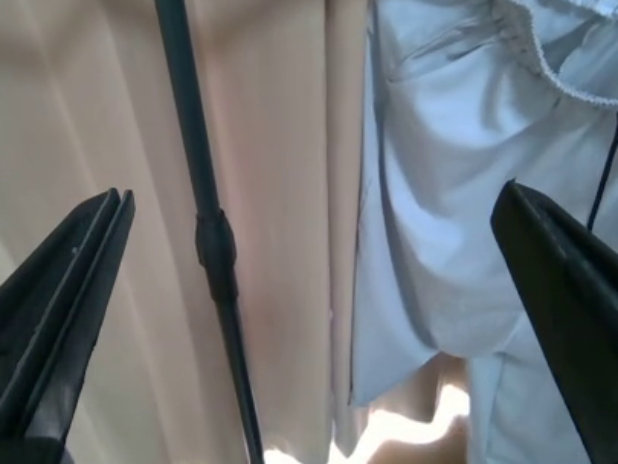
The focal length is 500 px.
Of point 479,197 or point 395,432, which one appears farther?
point 395,432

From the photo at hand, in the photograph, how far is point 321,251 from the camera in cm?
73.3

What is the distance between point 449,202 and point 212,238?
31.2 cm

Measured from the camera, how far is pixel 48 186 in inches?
22.33

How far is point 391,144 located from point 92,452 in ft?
2.573

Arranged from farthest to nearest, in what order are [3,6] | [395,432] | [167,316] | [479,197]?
[395,432], [167,316], [479,197], [3,6]

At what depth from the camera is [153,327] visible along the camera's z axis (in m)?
0.779

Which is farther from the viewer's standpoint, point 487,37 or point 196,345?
point 196,345

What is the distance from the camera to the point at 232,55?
56.2 cm

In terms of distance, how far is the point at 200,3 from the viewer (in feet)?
1.732

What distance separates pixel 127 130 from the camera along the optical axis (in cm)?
54.6

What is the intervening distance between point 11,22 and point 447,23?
0.434m

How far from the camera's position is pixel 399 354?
32.52 inches

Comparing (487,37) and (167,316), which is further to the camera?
(167,316)

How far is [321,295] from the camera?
2.603 ft

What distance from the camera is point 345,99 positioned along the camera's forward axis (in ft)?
1.930

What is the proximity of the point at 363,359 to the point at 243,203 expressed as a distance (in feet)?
1.162

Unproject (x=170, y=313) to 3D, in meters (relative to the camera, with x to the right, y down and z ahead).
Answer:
(-0.212, 0.126, 0.756)

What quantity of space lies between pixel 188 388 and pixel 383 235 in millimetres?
464

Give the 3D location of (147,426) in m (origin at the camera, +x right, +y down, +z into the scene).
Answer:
(-0.315, 0.380, 0.959)

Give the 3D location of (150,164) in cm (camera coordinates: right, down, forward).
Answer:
(-18.7, -8.0, 57.9)

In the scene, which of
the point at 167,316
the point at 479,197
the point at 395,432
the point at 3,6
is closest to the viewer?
the point at 3,6

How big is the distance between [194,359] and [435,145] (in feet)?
1.729
